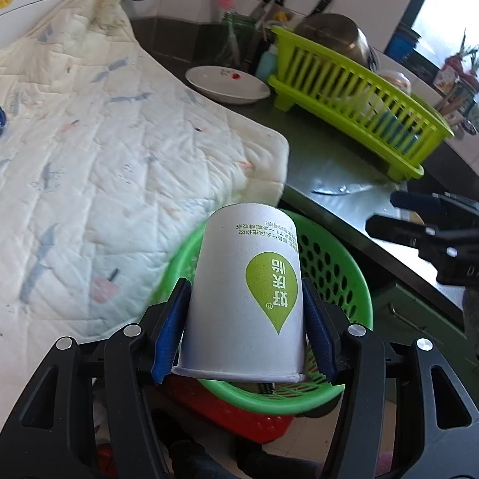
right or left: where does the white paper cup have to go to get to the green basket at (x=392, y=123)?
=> right
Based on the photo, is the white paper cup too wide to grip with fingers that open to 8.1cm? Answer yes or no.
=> no
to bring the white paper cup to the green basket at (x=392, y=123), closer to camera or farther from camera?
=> farther
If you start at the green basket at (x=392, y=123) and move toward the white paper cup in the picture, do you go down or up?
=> down
